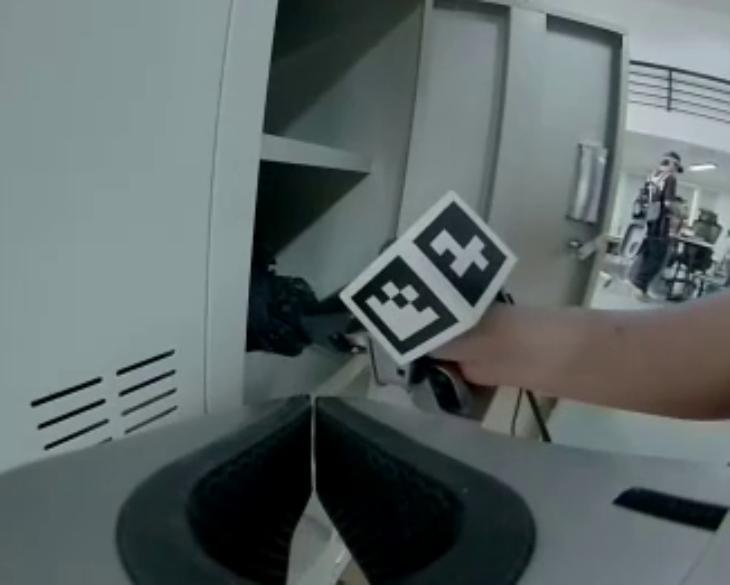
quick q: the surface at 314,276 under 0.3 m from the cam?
No
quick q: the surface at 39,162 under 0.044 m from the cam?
No
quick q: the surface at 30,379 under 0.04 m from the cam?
No
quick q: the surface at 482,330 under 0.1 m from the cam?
No
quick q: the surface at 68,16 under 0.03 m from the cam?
No
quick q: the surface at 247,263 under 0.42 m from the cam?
Yes
